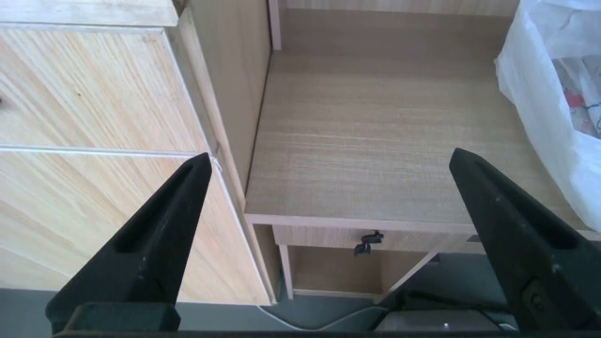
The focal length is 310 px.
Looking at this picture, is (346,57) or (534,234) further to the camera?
(346,57)

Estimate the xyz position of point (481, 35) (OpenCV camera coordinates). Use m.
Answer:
(0.363, -0.279, 0.610)

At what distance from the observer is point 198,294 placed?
0.833m

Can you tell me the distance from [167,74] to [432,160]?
35.8 centimetres

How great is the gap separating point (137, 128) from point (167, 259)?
208mm

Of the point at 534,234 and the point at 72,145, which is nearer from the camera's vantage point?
the point at 534,234

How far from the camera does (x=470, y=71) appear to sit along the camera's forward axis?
546 millimetres

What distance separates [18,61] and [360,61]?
47.3 centimetres

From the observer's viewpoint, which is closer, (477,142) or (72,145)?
(72,145)

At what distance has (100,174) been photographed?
1.074ft

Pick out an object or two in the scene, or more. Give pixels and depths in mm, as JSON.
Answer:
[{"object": "bag", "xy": [554, 94], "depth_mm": 351}]

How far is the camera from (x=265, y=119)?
0.466 metres

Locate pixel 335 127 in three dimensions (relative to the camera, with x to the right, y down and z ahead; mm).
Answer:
(55, -71, 462)

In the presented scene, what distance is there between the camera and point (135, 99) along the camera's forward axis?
235mm

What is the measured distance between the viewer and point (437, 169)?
0.425m

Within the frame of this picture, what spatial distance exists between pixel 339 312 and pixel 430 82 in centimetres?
75.6

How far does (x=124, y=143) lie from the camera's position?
0.922ft

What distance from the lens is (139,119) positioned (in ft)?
0.834
